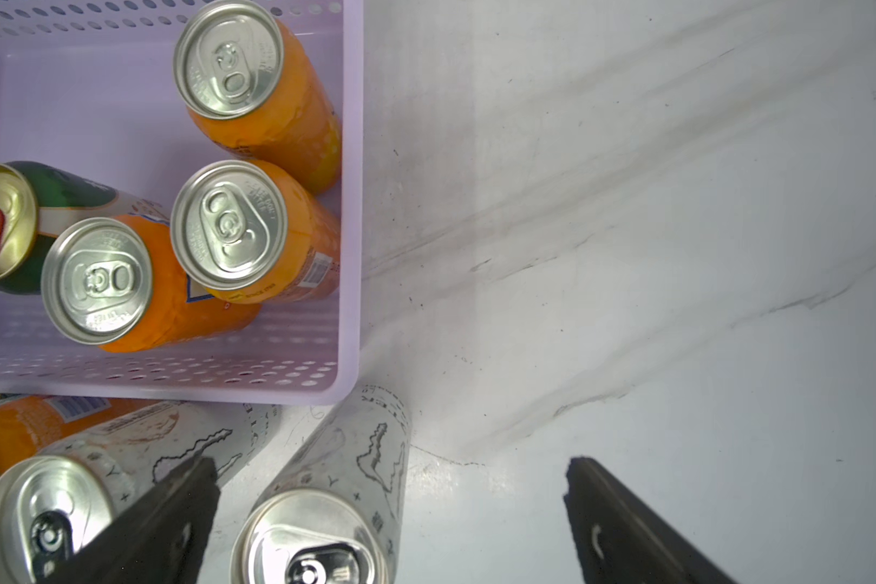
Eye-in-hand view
Question: Imagine wiping the image blank with a sideways stroke beginning at the right border. Does the orange can at (248, 81) vanish ahead of the centre point?
Answer: no

Question: To bring the Monster can at (320, 534) horizontally closer to the dark green can at (10, 205), is moving it leftward in the image the wrong way?
Answer: no

Question: Were the dark green can at (10, 205) dragged directly away from the gripper, would it drift right or left in this view?
Answer: left

Question: Imagine arms parked at each side of the frame. Which arm, right or left, would need to stretch more to reach the lilac basket at (31, 40)?
Answer: right

